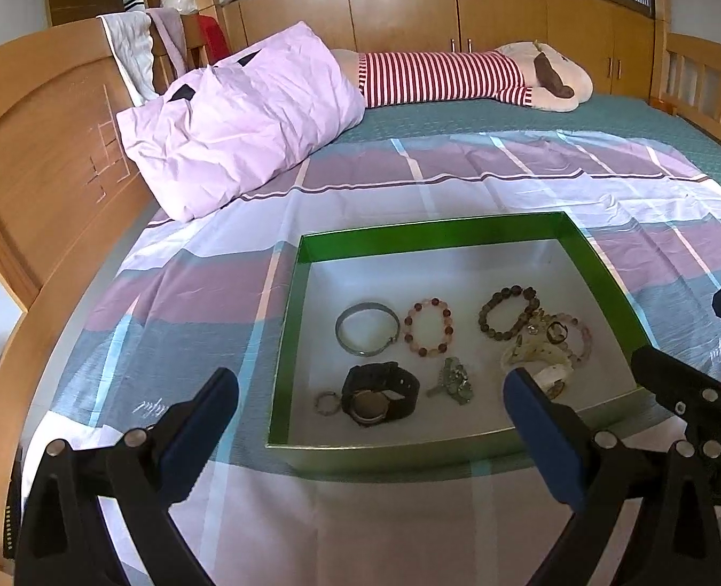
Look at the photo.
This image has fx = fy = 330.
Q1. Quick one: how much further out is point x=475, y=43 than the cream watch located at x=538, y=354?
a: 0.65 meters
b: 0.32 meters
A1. a

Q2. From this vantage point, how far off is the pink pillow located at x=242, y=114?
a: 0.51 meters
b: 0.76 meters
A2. a

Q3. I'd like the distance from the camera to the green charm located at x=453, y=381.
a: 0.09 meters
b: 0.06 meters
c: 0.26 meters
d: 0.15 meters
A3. c

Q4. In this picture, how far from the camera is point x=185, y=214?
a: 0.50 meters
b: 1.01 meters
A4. a

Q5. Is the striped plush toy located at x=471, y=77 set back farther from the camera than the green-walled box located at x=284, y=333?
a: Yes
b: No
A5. a

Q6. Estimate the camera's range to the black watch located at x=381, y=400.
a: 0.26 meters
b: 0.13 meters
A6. a

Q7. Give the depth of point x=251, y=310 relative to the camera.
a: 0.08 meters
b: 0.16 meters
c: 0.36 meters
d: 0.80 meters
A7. c

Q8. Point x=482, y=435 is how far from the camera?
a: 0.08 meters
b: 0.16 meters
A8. b

